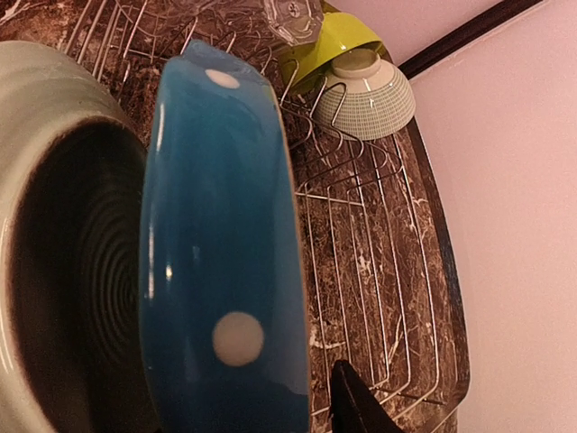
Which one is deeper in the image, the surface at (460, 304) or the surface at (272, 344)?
surface at (460, 304)
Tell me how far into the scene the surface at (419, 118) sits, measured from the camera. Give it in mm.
593
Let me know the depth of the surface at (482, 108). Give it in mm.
479
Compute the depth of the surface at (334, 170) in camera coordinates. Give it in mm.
365
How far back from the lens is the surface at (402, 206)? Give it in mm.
447
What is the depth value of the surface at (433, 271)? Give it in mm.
454
